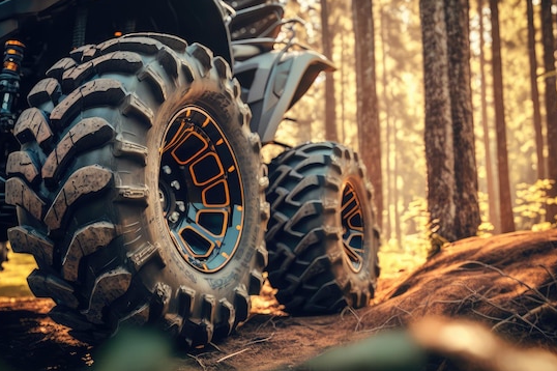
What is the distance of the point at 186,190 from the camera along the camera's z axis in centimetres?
294

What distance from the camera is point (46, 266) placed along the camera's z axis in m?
2.13

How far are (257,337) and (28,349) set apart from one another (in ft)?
4.03

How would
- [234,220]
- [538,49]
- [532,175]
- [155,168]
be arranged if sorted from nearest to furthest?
[155,168], [234,220], [538,49], [532,175]

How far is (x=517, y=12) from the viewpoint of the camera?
61.1ft

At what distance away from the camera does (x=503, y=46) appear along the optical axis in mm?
19533

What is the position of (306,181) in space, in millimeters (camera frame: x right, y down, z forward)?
(212, -28, 3808)

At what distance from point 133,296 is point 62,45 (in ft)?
5.82

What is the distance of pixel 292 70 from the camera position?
4179 millimetres

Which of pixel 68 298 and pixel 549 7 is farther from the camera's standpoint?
pixel 549 7

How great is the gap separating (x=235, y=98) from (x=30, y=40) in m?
1.22

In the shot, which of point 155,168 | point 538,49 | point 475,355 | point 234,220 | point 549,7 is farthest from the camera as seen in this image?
point 538,49

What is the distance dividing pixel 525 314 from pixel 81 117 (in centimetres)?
227

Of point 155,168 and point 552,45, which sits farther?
point 552,45

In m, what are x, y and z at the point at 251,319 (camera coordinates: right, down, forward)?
(-0.20, 0.97, 3.71)

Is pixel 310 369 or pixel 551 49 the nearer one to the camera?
pixel 310 369

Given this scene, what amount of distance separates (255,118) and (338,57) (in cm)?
2171

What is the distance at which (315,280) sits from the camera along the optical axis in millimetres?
3747

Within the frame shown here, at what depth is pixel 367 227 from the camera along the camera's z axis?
15.4ft

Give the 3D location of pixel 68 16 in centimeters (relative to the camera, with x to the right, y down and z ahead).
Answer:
(-124, -100, 303)

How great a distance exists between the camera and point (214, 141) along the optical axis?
3.00m

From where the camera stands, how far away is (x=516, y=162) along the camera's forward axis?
37631mm

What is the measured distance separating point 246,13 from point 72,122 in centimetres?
306
